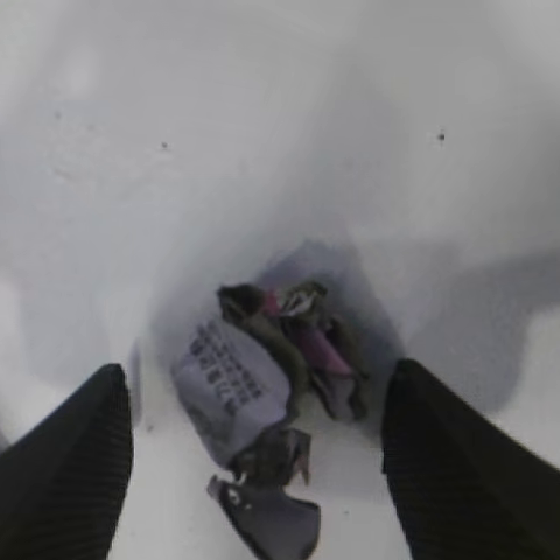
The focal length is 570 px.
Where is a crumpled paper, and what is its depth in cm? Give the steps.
Location: (259, 386)
Edge pixels: (241, 284), (318, 528)
Size in the image = √((318 - 241)² + (528 - 284)²) = 256 px
Actual size ≈ 4.5 cm
Depth = focal length · actual size / size in the image = 570 · 4.5 / 256 = 10.0 cm
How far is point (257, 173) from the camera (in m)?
0.113
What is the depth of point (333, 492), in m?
0.127
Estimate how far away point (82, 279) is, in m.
0.121
